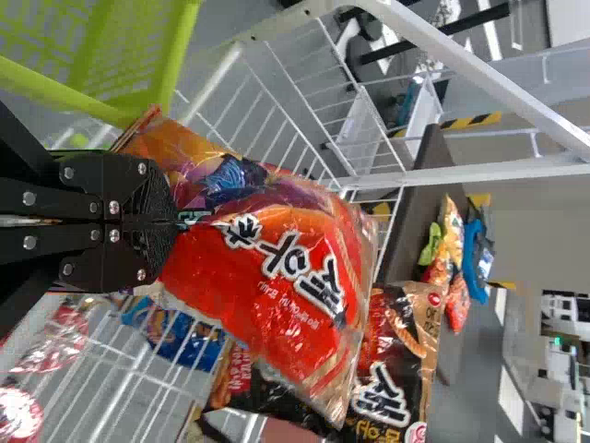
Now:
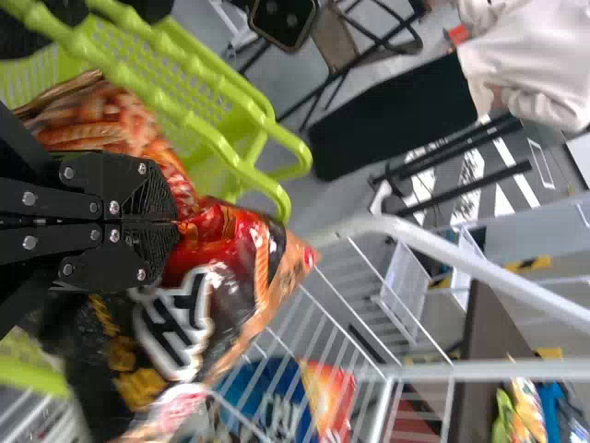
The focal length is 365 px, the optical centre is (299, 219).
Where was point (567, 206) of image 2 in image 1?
[533, 57]
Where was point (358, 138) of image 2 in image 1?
out of view
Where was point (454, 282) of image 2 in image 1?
[408, 131]
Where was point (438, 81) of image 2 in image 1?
out of view
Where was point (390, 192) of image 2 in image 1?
[357, 33]
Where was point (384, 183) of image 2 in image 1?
[353, 22]
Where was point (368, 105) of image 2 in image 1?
out of view
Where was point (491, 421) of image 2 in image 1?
[422, 246]
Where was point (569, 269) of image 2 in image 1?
[515, 125]
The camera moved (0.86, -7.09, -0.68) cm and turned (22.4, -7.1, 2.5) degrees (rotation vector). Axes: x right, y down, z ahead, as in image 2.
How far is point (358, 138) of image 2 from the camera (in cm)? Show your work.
Same point in image 1: out of view, so can't triangulate
Depth by eye ≈ 187.1 cm
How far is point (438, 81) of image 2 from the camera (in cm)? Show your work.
Same point in image 1: out of view, so can't triangulate
Depth by eye ≈ 159.9 cm
